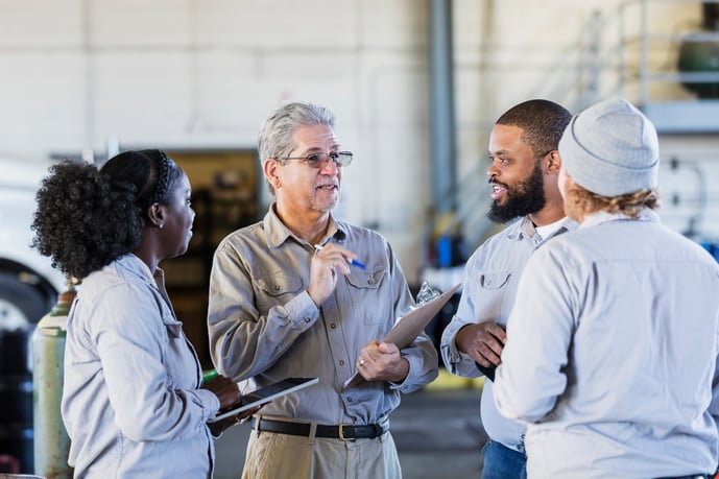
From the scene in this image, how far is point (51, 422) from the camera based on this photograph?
3.29 m

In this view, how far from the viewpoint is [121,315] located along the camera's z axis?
203 centimetres

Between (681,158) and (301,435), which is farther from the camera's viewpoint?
(681,158)

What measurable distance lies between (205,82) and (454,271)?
131 inches

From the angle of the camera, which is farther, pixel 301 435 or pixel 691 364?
pixel 301 435

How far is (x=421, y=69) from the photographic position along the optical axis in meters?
10.1

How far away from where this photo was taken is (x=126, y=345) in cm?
201

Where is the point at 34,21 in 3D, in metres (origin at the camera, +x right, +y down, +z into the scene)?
(-3.41, -2.29, 9.66)

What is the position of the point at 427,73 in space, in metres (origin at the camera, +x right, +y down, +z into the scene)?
(0.75, -1.83, 10.12)

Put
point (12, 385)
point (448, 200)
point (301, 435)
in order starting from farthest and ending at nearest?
point (448, 200)
point (12, 385)
point (301, 435)

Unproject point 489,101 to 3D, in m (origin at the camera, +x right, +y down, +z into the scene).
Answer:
(1.44, -1.53, 10.20)

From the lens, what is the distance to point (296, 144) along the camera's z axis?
275 cm

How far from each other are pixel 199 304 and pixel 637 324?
10453mm

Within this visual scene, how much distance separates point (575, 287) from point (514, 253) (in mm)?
835

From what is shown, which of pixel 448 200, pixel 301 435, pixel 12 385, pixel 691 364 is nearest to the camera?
pixel 691 364

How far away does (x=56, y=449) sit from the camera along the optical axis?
3.27m

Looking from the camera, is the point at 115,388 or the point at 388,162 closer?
the point at 115,388

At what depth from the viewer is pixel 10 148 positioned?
31.7ft

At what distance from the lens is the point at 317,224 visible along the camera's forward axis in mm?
2820

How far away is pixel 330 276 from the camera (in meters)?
2.53

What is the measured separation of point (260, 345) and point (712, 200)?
8845 mm

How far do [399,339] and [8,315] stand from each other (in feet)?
18.4

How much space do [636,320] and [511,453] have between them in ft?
2.92
